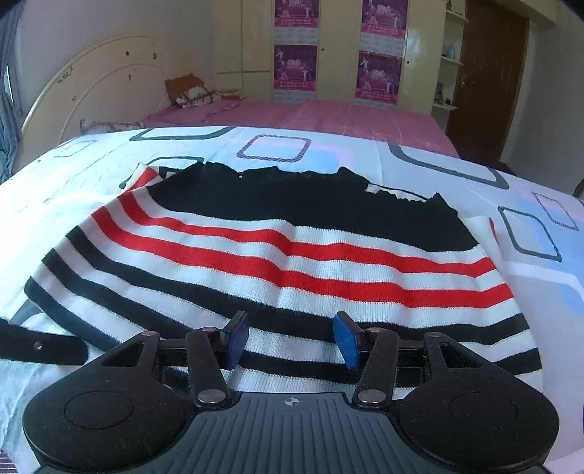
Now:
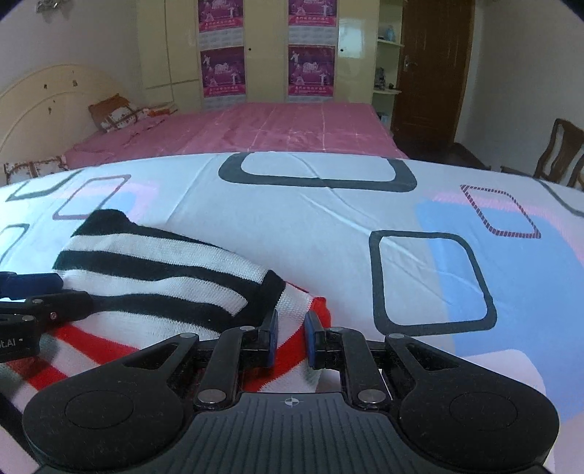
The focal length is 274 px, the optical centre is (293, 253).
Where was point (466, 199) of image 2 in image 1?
[537, 201]
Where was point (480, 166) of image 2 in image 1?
hidden
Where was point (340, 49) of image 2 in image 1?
[407, 61]
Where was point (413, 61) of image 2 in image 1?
[469, 80]
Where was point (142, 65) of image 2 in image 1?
[215, 50]
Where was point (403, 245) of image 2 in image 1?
[514, 215]
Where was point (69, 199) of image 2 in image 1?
[248, 145]
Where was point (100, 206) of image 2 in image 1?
[300, 156]
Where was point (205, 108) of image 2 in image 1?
[274, 100]
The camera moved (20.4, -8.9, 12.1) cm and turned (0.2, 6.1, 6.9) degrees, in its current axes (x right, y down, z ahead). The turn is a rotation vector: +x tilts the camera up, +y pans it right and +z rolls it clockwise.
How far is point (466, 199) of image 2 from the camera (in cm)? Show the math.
In image 1: (537, 201)
Lens distortion: too large to triangulate
Estimated depth ≈ 30.5 cm
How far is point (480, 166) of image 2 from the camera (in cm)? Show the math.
In image 1: hidden, so can't triangulate
Estimated depth ≈ 221.3 cm
